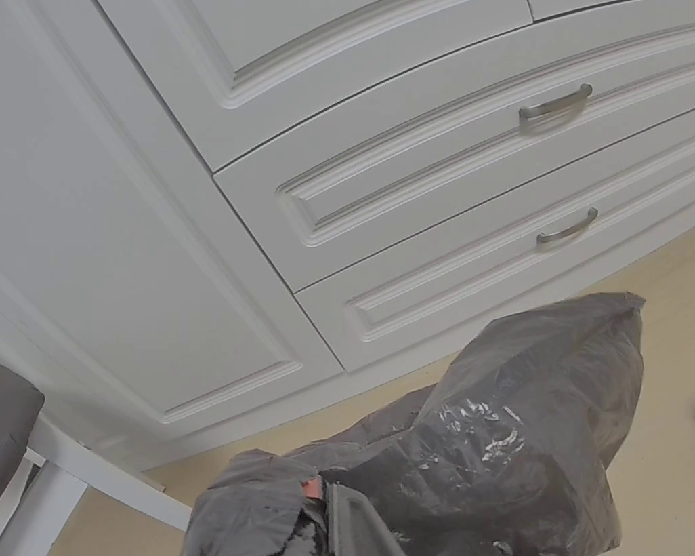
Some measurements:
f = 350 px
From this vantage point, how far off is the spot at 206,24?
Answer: 28.0 centimeters.
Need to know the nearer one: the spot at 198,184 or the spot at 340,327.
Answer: Looks like the spot at 198,184.
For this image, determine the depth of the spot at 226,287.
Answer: Maybe 44.0 centimeters.
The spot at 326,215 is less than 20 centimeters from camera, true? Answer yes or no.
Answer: no
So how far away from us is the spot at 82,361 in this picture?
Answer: 45.8 centimeters or so.
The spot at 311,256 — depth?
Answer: That's 43.9 centimeters.
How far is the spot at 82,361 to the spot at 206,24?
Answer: About 50.6 centimeters apart.
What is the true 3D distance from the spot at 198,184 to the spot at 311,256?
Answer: They're about 16.0 centimeters apart.
